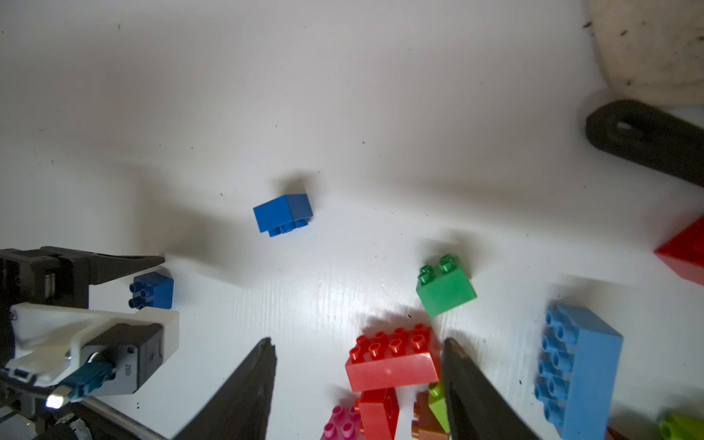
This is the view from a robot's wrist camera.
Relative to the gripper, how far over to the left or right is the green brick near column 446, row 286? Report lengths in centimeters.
right: 5.3 centimeters
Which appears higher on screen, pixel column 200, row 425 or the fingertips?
the fingertips
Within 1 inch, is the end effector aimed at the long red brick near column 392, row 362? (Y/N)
N
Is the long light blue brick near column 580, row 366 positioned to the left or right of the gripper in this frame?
right
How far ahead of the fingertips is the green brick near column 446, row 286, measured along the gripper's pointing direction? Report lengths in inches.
2.2 inches
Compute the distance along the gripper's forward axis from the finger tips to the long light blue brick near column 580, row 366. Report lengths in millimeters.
24 millimeters
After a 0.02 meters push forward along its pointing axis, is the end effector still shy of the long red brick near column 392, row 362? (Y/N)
Y
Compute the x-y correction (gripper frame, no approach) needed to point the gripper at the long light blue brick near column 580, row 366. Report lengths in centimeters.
right: 12.0 centimeters, then down: 4.1 centimeters
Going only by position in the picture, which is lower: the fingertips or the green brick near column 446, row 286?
the fingertips
